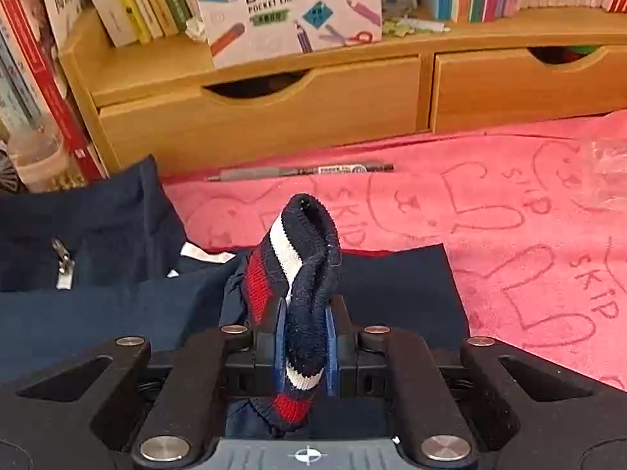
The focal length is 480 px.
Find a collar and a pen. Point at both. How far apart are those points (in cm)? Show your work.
Collar: at (61, 241), depth: about 31.9 cm
Pen: at (304, 172), depth: about 34.6 cm
Difference in the image plane: about 18.5 cm
Depth difference = 34.6 - 31.9 = 2.7 cm
Straight-line distance = sqrt(difference in the image plane^2 + depth difference^2) = sqrt(18.5^2 + 2.7^2) = 18.7 cm
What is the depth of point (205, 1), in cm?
26.9
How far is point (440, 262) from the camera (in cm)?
27.1
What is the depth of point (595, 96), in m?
0.348
